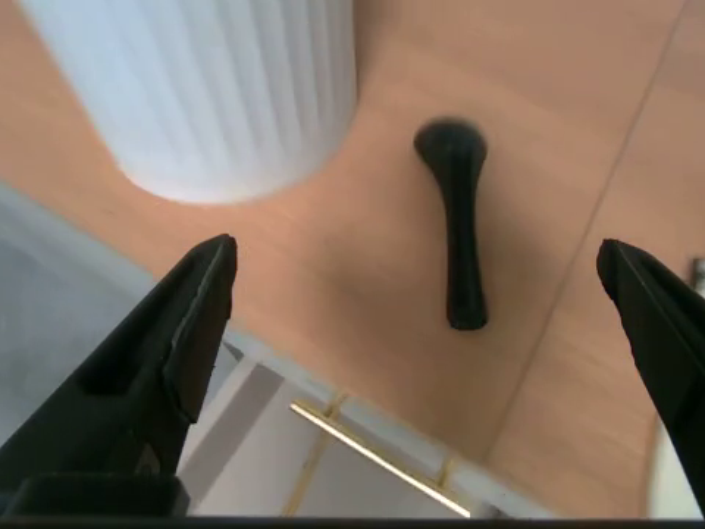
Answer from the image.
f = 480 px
The segment joining the holder located at (x=204, y=88) and the spoon located at (x=454, y=221) has a length of 5.4 inches.
The segment joining the point at (x=94, y=337) and the point at (x=322, y=100) has a length of 39.5 inches.
The segment joining the point at (x=49, y=162) and the point at (x=35, y=296) has a length of 38.9 inches.
The segment joining the point at (x=320, y=372) and the point at (x=666, y=103) has a length of 11.8 inches.
